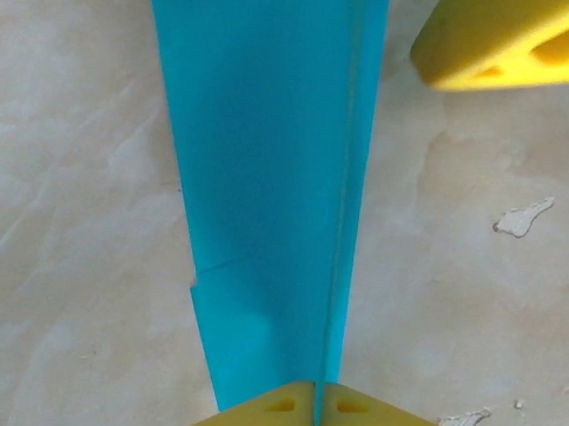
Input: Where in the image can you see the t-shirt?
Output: t-shirt not found
